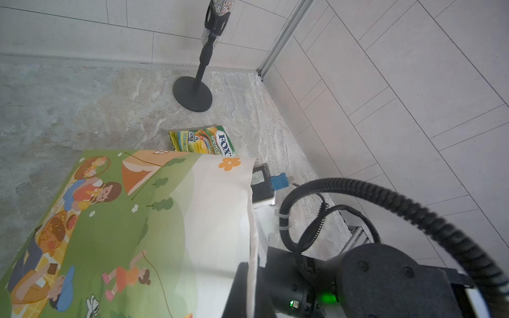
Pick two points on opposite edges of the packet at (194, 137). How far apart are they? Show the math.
Actual size ≈ 15.7 cm
Edge pixels: (169, 135), (230, 141)
Size in pixels = √((230 - 169)² + (141 - 135)²) = 61 px
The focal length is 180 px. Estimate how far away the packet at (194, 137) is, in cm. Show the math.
Depth = focal length · actual size / size in pixels = 180 · 15.7 / 61 = 46.3 cm
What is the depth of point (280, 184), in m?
0.191
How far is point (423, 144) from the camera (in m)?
0.497
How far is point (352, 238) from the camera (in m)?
0.614
